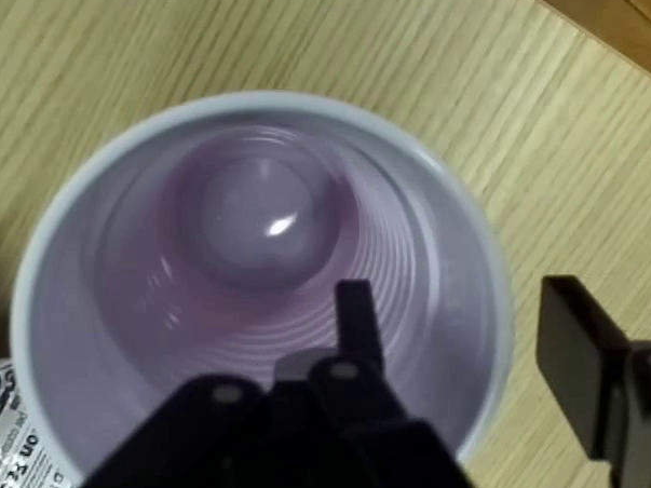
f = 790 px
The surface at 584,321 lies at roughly 14.4 cm from the camera.
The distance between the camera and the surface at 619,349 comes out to 13.4 cm.
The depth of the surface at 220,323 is 24.1 cm.
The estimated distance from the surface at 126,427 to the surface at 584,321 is 10.0 cm.
